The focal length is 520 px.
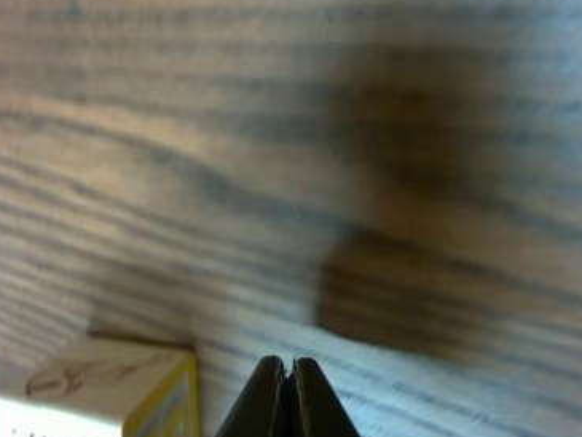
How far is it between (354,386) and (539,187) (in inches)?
2.16

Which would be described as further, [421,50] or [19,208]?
[19,208]

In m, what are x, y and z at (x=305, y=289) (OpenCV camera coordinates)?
(0.003, 0.015, 0.110)

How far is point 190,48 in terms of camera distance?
105mm

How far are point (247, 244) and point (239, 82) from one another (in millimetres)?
34

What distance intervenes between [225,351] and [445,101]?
0.235 feet

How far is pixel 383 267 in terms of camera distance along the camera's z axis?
104mm

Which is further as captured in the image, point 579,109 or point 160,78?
point 160,78

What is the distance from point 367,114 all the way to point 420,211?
0.069 ft

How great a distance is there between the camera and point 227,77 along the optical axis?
0.341ft

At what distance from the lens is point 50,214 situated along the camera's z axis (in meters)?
0.124

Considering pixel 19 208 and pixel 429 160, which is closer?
pixel 429 160

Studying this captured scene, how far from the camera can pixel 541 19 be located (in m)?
0.086

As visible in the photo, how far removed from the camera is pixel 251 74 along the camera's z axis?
0.102 m

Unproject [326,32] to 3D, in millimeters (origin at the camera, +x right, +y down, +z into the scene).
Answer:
(7, -35, 97)

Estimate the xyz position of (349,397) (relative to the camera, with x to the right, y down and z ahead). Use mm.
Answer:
(13, 38, 112)

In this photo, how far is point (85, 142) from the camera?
0.117 meters

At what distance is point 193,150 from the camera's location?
0.360 feet

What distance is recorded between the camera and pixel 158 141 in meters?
0.112

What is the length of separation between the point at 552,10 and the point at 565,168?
0.088 ft

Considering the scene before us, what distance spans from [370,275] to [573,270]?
37 mm
